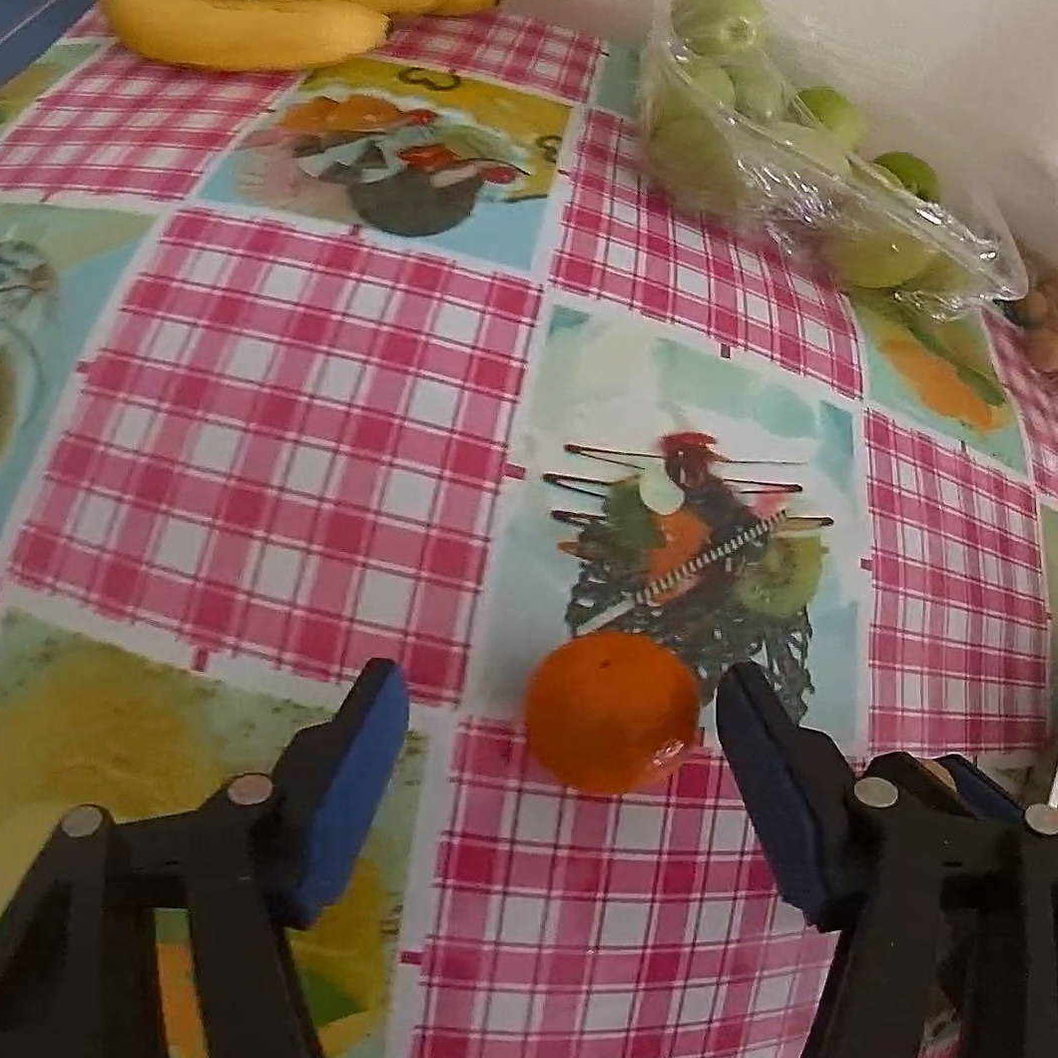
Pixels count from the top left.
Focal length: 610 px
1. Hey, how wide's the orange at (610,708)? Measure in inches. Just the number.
1.4
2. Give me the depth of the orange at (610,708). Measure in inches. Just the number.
4.5
